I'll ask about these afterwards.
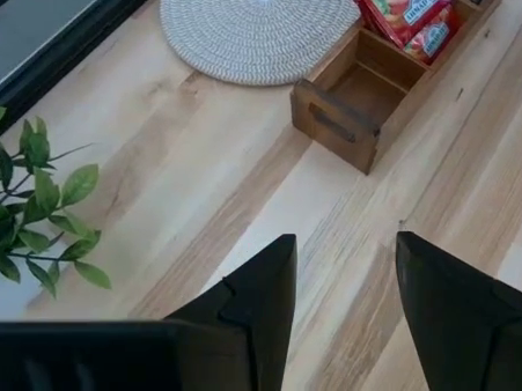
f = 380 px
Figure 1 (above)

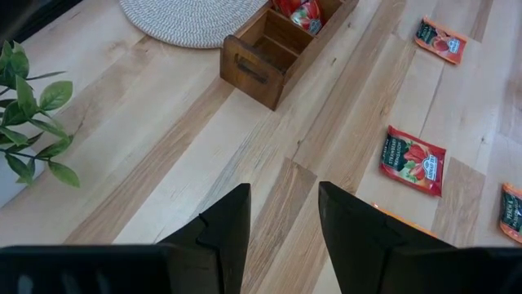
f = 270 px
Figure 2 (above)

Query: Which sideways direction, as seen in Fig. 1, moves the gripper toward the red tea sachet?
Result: right
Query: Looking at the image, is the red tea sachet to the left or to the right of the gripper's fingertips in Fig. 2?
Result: right
